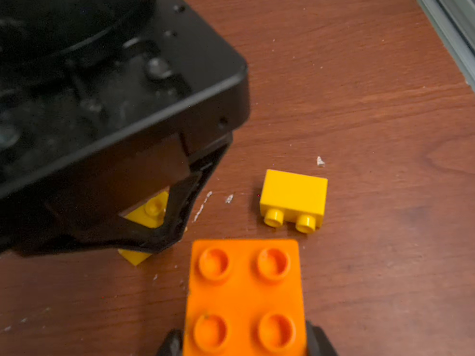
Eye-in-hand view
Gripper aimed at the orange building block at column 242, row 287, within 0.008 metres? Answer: no
